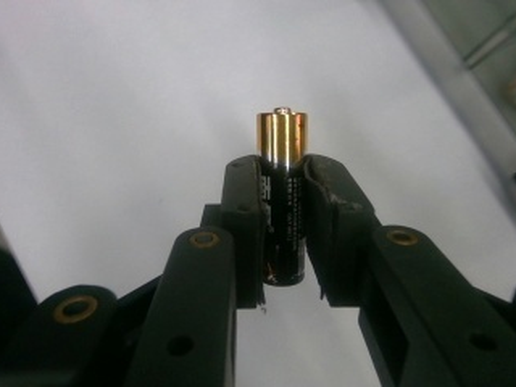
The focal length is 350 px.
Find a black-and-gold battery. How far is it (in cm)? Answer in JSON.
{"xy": [281, 124], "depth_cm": 8.6}
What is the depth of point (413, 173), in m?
0.14
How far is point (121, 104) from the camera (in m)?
0.15
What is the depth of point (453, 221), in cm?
13.7
